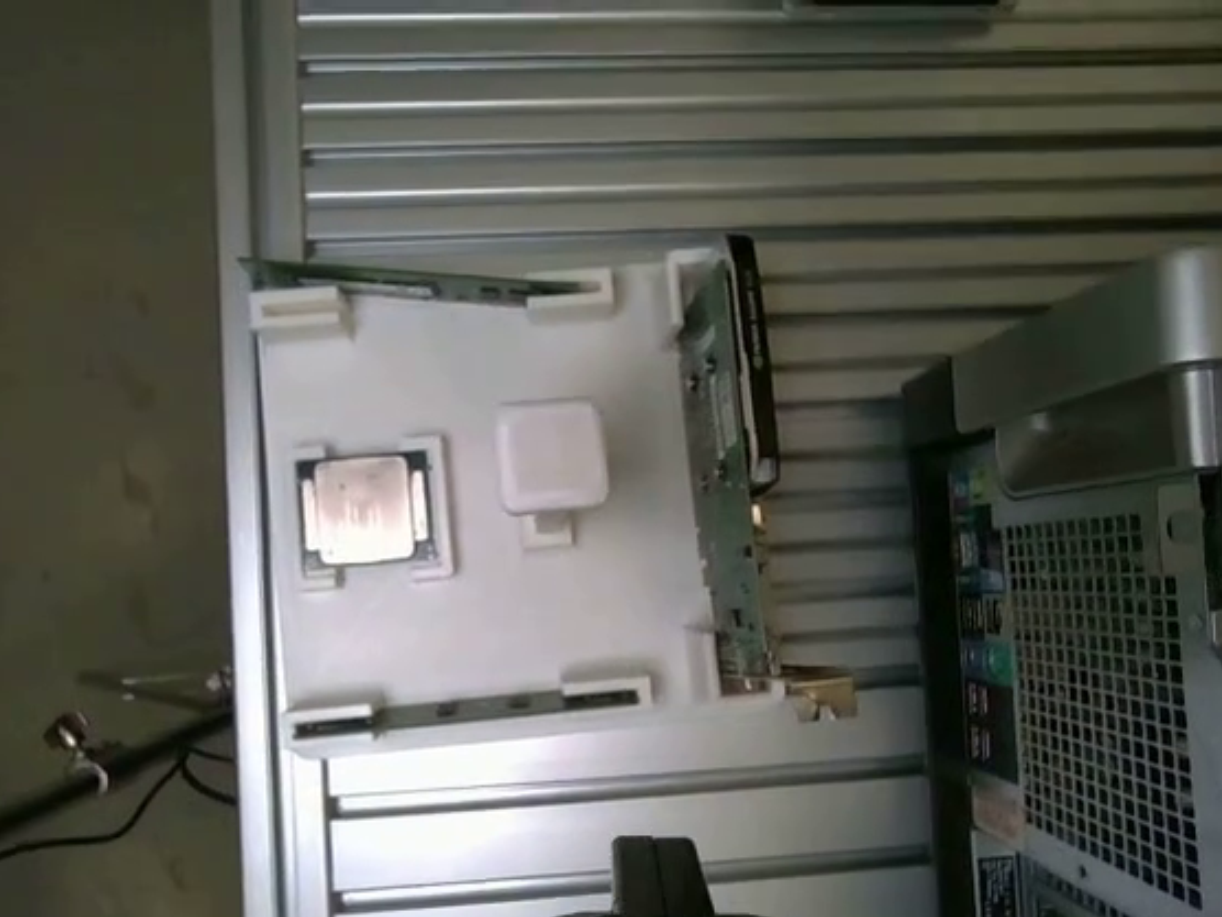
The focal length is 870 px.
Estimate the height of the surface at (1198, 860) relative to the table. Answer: about 0.143 meters
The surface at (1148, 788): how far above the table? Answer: about 0.126 meters
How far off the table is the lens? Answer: about 0.373 meters
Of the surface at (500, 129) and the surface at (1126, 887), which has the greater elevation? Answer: the surface at (1126, 887)
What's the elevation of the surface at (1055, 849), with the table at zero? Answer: about 0.074 meters
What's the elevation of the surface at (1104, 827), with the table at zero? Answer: about 0.103 meters
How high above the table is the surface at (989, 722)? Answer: about 0.036 meters
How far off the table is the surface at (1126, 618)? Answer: about 0.123 meters
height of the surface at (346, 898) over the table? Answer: about 0.000 meters
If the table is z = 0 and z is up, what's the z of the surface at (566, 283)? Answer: about 0.033 meters
